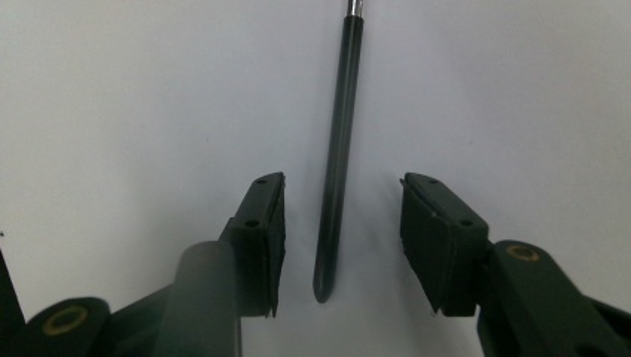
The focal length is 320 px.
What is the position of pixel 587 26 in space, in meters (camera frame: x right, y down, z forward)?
(0.099, -0.055, 0.117)

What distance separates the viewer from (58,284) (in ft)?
0.410

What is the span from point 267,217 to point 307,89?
0.065 metres

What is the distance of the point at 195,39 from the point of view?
0.128 metres

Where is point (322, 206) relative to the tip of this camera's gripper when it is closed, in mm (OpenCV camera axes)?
(-6, 4, 6)

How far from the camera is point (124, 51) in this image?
0.130 m

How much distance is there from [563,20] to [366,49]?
72 mm

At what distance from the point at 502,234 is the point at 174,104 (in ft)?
0.430

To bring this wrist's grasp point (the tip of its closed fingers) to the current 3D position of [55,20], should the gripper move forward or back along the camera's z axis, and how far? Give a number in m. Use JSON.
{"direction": "forward", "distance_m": 0.021}

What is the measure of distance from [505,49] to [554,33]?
0.018 metres

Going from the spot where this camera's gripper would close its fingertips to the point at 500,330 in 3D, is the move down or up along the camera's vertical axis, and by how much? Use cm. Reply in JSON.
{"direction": "down", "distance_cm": 2.3}

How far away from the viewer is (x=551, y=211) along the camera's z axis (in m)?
0.113

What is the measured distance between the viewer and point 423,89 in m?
0.120

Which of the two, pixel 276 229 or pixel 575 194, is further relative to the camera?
pixel 575 194

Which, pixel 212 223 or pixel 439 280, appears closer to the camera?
pixel 439 280

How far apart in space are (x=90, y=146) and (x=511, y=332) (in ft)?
0.490

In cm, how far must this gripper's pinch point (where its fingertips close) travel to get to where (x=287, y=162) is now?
2.4

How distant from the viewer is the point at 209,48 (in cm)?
12.7

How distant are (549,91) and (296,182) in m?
0.098

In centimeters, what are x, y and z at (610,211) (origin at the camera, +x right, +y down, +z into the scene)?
(10.2, 1.2, 11.1)

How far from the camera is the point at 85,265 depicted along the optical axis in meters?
0.125

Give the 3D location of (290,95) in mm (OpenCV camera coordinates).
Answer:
(-9, -31, 123)

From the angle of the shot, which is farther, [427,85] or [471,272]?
[427,85]

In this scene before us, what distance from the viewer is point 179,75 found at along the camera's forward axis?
12.7 cm

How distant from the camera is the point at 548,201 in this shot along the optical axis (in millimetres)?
113
